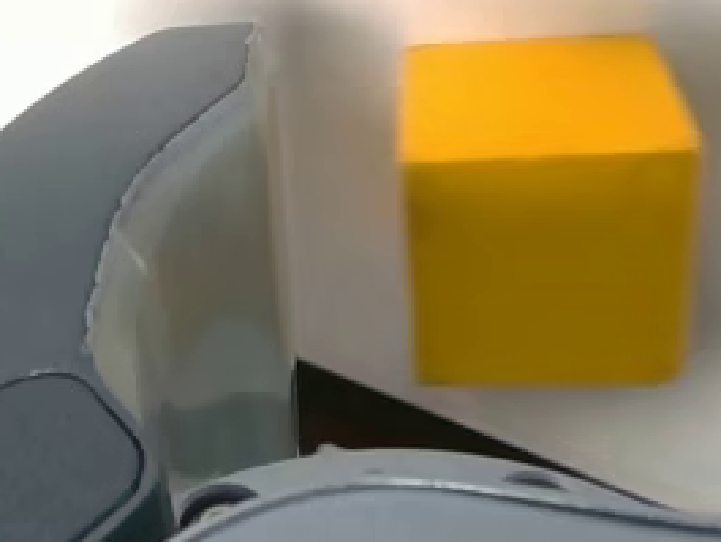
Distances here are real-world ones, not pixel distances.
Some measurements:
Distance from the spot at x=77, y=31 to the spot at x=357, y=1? 4.9 cm
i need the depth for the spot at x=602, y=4 17.2 cm
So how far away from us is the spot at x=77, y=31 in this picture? 17.9 cm
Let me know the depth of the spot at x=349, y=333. 21.5 cm
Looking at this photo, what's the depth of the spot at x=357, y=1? 17.4 cm
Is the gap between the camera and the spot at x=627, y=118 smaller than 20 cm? yes
